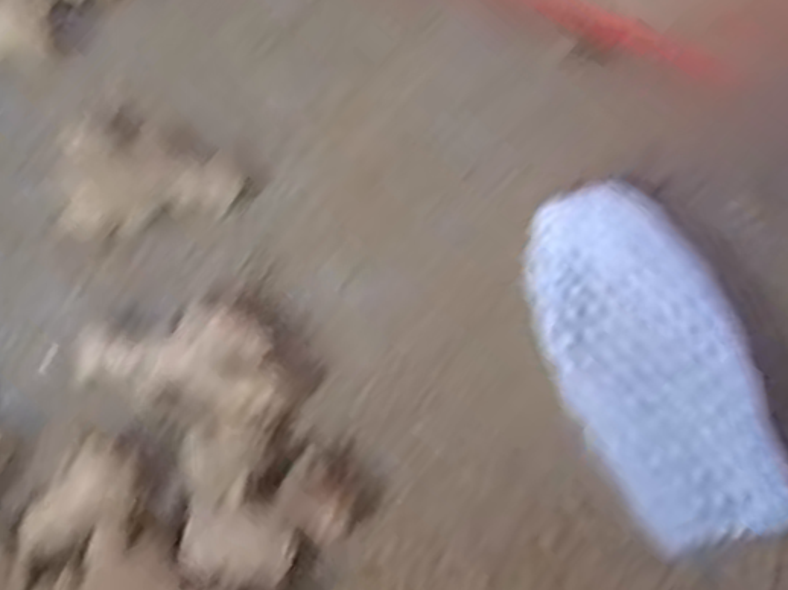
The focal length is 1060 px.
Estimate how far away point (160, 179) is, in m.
0.581
